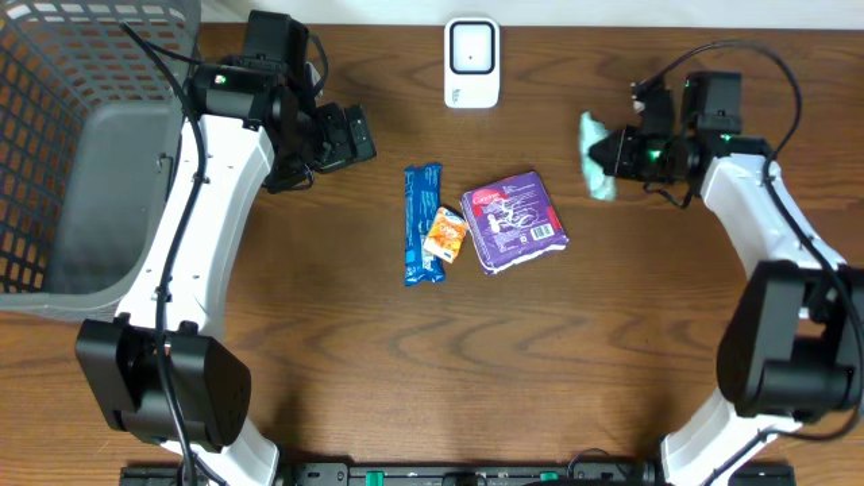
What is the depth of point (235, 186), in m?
0.483
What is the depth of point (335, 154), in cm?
68.0
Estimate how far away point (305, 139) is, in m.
0.635
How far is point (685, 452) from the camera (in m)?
0.646
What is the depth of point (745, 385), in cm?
48.7
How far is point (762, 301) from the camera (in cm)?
47.1
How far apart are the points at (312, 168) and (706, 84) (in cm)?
45.2
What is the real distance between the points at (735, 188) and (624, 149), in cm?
21.5
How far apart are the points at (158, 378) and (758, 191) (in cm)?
53.9
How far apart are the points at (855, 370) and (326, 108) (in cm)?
55.3
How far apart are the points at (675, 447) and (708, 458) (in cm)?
6.7
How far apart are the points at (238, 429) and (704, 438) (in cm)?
43.8
